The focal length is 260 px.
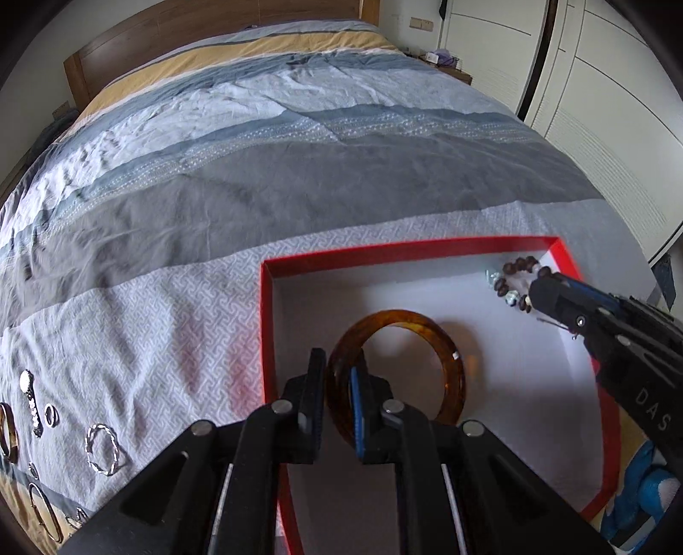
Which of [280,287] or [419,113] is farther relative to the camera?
[419,113]

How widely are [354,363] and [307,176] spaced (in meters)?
0.18

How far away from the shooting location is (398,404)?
0.08m

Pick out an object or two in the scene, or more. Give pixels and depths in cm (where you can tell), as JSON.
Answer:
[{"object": "round amber bangle", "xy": [448, 363]}, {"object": "white floor", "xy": [220, 345], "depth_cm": 14.1}]

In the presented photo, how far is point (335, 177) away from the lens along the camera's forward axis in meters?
0.22

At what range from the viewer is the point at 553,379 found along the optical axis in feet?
0.42

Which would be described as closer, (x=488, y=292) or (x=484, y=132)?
(x=488, y=292)

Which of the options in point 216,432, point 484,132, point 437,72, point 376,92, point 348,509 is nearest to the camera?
point 216,432

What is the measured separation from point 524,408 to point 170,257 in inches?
10.67

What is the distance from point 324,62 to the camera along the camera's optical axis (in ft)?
1.77

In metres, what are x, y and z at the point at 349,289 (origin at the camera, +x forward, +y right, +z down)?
(0.152, 0.007, 0.001)

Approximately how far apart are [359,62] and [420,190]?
0.67 meters

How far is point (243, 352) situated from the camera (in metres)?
0.14

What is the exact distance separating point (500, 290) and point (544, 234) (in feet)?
0.36

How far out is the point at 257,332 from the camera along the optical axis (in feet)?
0.48

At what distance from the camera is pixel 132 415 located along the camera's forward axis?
113mm

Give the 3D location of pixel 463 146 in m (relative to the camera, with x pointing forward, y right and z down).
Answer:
(0.269, 0.157, -0.178)

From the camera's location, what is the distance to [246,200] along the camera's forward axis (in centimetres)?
20.4
